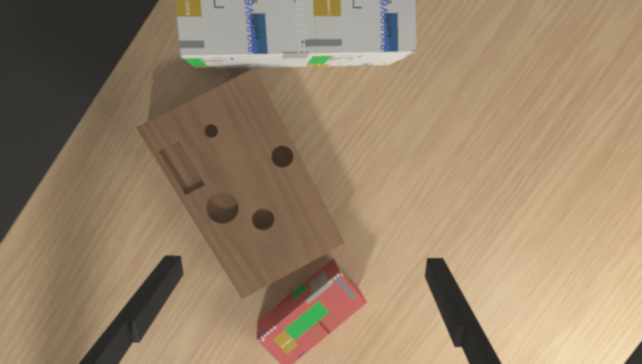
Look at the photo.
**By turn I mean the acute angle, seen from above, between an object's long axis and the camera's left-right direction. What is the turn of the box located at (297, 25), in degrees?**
about 2°

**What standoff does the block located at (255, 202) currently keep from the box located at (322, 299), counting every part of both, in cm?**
about 2.5 cm

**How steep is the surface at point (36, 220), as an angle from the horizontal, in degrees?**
about 0°

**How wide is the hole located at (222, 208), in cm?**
about 3.5 cm

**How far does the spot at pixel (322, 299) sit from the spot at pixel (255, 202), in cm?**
about 13.9 cm

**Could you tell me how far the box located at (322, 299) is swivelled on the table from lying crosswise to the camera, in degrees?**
about 38°

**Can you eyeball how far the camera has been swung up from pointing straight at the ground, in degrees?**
about 13°

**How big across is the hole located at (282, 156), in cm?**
about 2.4 cm

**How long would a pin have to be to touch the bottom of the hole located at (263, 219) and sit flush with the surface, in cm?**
about 1.2 cm

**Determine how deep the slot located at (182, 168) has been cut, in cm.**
about 0.5 cm

